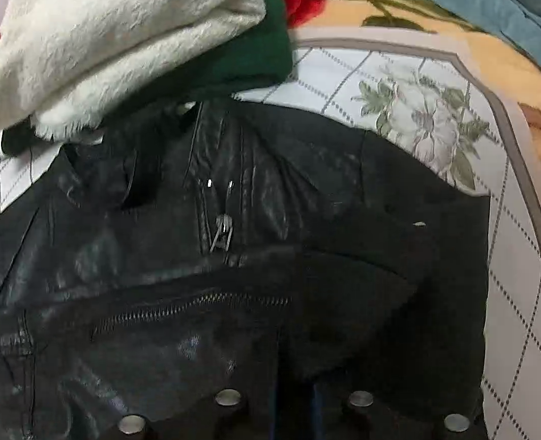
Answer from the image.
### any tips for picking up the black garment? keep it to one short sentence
Grip a fold of the material and keep the fingers clear of the metal zip pull.

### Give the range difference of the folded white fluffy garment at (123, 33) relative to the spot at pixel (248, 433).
approx. 5.2 inches

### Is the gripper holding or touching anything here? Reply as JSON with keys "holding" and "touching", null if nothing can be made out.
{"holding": null, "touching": null}

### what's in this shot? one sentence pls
A black leather-look garment with zips lies on a quilted floral cloth, with fluffy white and dark green fabric folded at the top left.

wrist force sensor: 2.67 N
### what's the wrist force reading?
2.67 N

